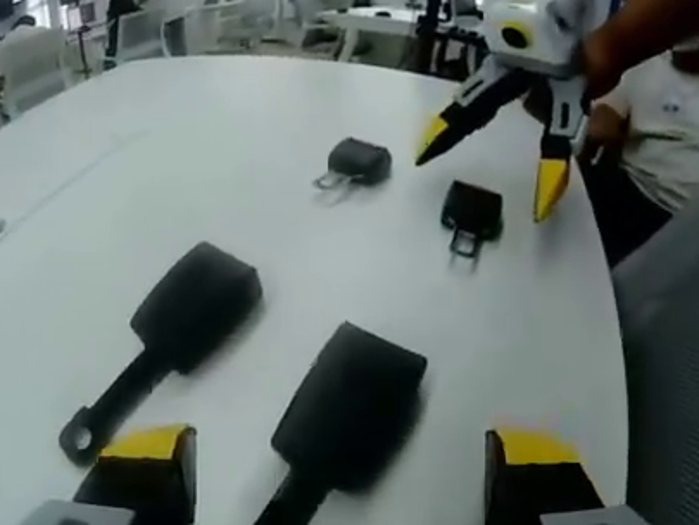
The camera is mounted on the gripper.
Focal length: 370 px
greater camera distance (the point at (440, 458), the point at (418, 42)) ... the point at (418, 42)
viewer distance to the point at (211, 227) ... 293 mm
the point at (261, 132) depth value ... 437 mm
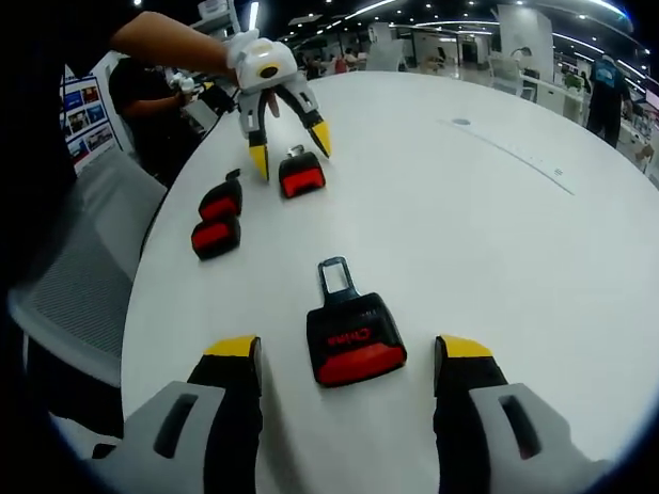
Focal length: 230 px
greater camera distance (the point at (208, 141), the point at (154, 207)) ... the point at (208, 141)
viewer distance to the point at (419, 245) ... 171 mm
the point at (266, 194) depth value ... 278 mm
